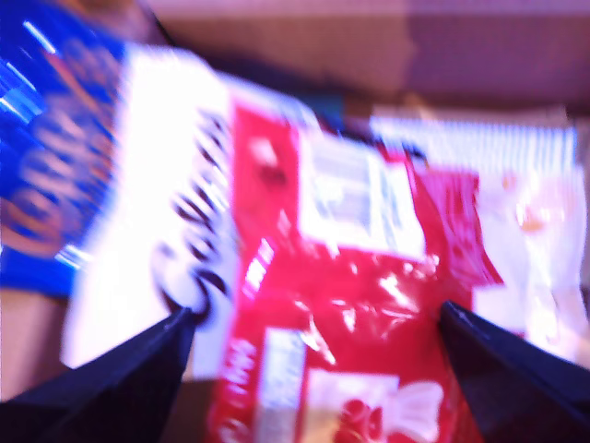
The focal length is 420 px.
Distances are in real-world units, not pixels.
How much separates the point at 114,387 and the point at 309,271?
54mm

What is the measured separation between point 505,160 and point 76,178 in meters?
0.178

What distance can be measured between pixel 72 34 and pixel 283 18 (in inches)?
3.11

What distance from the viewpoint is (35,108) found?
0.472ft

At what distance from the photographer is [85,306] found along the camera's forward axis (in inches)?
5.39

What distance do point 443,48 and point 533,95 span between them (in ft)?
0.170

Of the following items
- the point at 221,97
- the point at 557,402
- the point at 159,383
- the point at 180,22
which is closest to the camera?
the point at 557,402

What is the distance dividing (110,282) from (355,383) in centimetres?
8.4

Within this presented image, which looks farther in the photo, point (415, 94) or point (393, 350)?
point (415, 94)

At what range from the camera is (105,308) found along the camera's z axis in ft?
0.443

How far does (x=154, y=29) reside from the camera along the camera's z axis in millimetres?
179

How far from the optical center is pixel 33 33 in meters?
0.142

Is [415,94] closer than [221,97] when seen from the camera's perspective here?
No

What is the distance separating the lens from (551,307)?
6.69 inches

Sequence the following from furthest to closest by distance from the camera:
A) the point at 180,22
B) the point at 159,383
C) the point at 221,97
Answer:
the point at 180,22 → the point at 221,97 → the point at 159,383

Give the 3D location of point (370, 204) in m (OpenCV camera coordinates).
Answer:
(0.021, -0.007, 0.130)

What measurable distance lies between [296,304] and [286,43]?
124mm

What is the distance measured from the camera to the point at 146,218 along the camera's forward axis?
138 mm

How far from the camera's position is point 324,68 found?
197 mm

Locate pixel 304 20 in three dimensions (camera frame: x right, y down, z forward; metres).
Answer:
(0.001, -0.082, 0.168)

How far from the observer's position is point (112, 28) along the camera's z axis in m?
0.167

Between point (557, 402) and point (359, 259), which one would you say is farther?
point (359, 259)

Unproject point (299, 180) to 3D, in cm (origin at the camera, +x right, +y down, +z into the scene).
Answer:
(-0.1, -1.4, 12.5)
